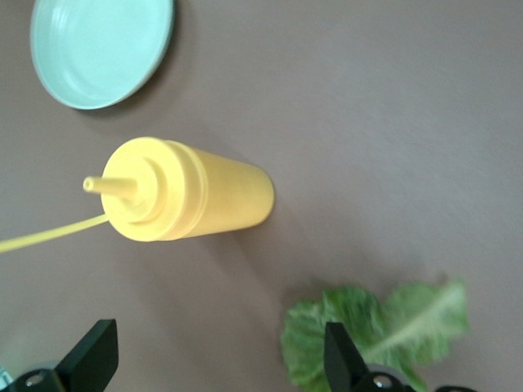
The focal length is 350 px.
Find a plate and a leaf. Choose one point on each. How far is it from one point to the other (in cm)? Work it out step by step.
Plate: pixel (98, 34), depth ~ 42.1 cm
Leaf: pixel (403, 333), depth ~ 28.3 cm
Difference in the image plane ~ 43.3 cm
Depth difference = 42.1 - 28.3 = 13.8 cm
Distance = sqrt(difference in the image plane**2 + depth difference**2) = sqrt(43.3**2 + 13.8**2) = 45.4 cm
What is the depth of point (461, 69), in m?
0.290
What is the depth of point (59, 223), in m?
0.448
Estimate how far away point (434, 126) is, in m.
0.297
